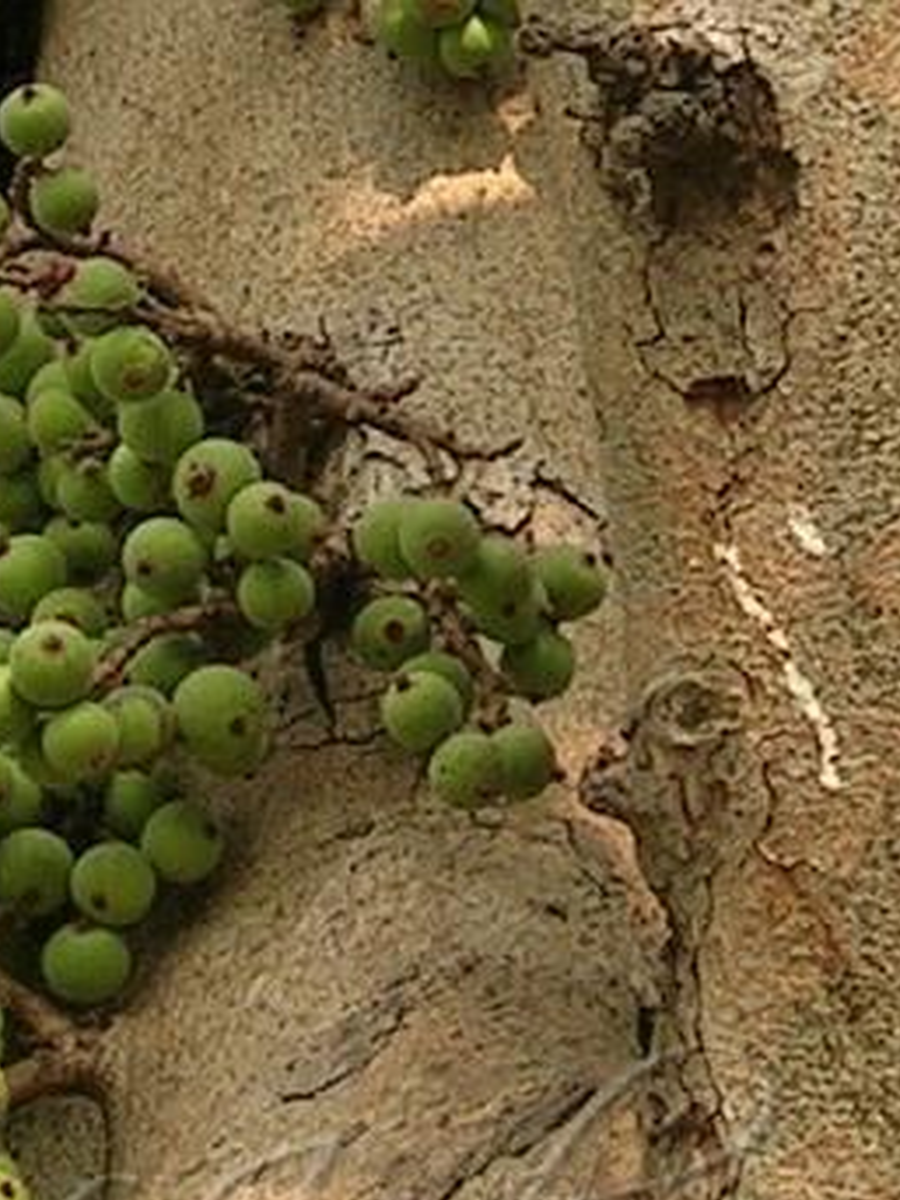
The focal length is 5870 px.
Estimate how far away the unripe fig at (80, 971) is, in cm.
201.0
